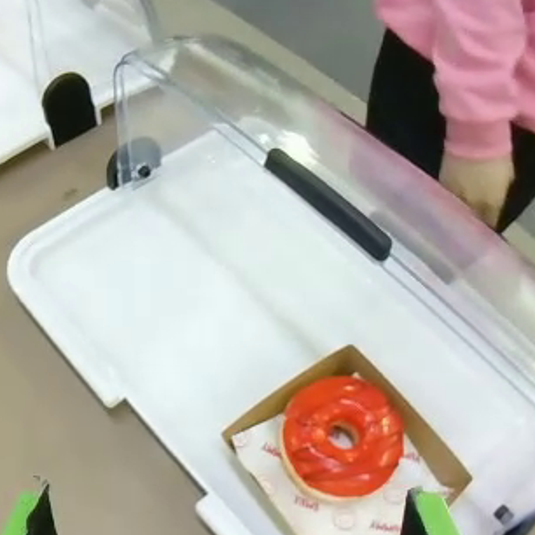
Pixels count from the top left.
Could you estimate how far the red donut is from the camera? 45.4 cm
How wide is the red donut, for grasping purposes? 8.9 cm
